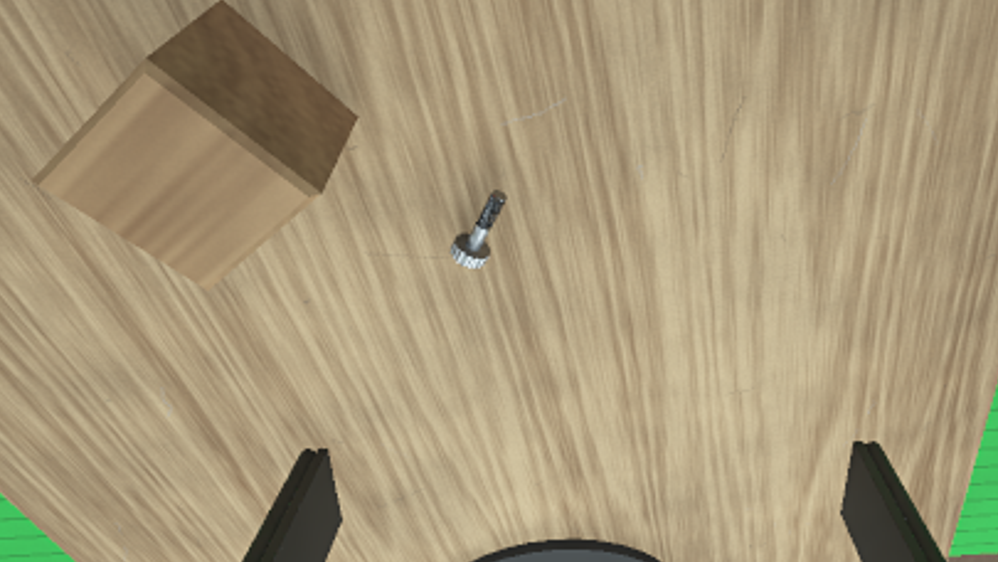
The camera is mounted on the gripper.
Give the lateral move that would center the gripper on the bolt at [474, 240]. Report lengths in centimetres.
2.8 centimetres to the left
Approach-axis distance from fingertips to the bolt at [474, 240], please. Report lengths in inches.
~1.7 inches
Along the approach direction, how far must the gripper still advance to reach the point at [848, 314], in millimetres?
~63 millimetres
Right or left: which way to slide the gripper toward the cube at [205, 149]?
left
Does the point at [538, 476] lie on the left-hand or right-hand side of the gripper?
left
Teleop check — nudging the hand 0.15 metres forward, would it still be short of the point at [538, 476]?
no
